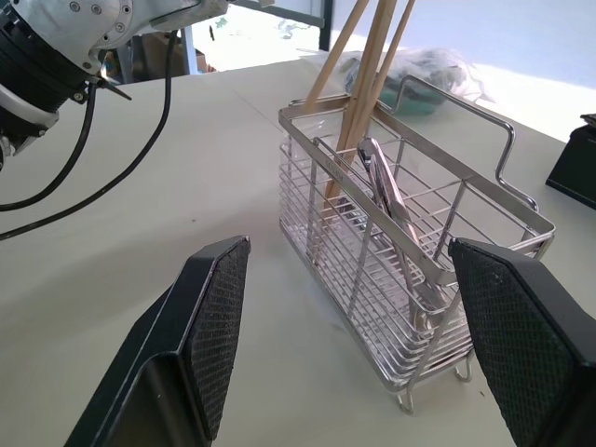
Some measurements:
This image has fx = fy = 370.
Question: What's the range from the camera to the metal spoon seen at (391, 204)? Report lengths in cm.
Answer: 23.1 centimetres

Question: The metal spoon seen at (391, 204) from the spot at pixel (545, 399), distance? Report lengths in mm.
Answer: 175 millimetres

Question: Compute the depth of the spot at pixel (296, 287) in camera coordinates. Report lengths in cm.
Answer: 33.5 centimetres

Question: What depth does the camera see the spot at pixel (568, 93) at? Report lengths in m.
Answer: 0.695 metres

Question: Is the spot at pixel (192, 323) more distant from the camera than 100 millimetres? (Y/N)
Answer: N

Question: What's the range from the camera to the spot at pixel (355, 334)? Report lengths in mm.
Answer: 300 millimetres

